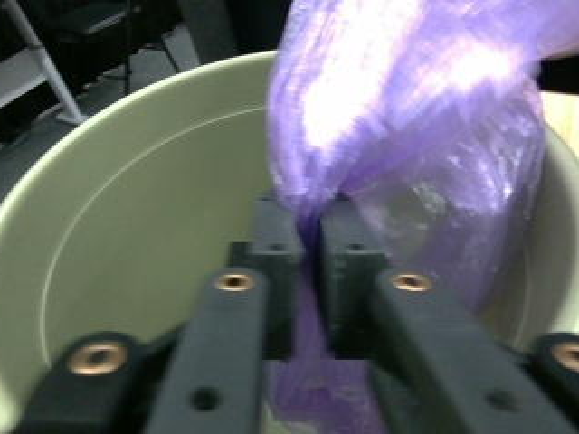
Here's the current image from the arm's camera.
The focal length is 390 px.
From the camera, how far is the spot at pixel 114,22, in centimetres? 165.7
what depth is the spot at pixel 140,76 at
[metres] 2.157
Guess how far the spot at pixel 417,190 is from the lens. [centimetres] 10.6
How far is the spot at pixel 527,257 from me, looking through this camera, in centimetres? 11.6
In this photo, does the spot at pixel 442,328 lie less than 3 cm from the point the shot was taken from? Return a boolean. False
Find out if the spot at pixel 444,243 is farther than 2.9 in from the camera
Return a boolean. True
